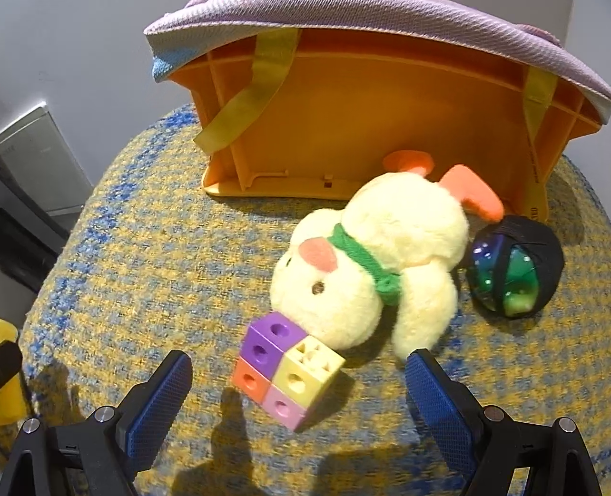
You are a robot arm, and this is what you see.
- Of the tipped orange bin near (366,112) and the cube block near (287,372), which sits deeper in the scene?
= tipped orange bin
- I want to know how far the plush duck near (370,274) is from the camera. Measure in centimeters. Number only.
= 12.8
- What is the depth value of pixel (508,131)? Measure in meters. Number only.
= 0.144
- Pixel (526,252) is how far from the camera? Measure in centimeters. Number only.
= 12.1
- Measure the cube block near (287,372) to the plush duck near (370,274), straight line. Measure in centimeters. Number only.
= 5.6
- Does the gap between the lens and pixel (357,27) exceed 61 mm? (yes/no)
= Yes
